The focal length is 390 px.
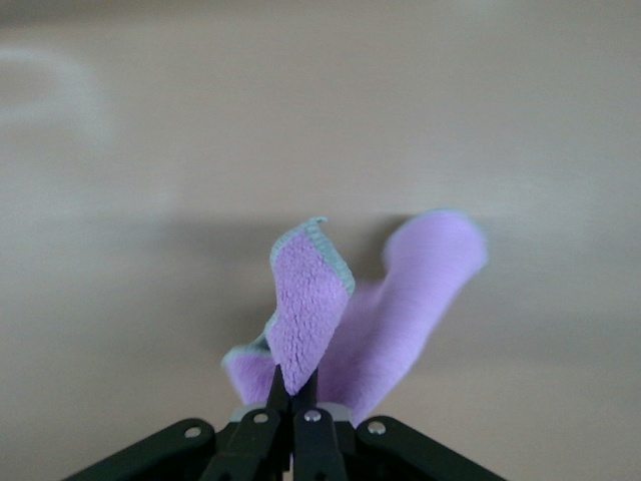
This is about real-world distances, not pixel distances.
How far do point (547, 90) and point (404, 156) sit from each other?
12.7cm

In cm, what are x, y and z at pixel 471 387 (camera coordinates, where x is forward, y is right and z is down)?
(32.3, 12.4, 12.2)

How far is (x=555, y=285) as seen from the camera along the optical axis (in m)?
0.314

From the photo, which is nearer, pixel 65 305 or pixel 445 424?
pixel 445 424

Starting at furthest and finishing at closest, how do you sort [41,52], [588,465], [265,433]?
[41,52], [588,465], [265,433]

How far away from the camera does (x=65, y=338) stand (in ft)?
1.185

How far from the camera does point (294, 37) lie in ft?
1.097

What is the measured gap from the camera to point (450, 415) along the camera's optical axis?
32.5cm

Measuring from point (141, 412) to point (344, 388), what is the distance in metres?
0.261

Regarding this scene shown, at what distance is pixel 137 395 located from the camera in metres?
0.355

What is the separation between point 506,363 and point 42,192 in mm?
443

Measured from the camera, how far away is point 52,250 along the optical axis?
361mm

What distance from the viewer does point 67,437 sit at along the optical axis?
1.192ft

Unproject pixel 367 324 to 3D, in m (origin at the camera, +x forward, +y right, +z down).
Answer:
(0.232, 0.026, 0.049)

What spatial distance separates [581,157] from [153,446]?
0.351 m

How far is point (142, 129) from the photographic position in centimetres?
35.0

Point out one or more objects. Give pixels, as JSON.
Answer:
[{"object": "towel", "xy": [342, 322]}]

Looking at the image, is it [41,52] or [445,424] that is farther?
[41,52]
